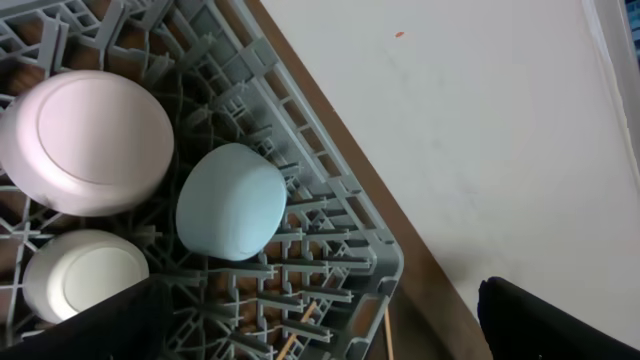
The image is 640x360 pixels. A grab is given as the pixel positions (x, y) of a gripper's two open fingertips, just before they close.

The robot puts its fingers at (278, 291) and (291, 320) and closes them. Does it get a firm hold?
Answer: Yes

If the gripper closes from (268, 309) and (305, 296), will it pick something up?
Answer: Yes

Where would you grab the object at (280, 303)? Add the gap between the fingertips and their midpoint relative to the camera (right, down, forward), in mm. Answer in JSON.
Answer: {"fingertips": [[270, 310], [304, 297]], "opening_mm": 52, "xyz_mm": [-40, 145, 383]}

